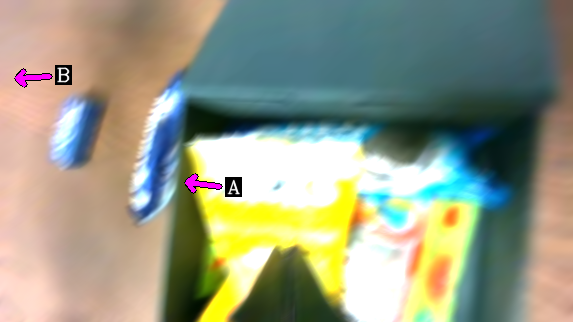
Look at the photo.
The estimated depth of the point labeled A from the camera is 20.3 cm.
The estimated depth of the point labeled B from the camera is 40.8 cm.
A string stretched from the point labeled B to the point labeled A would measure 39.4 cm.
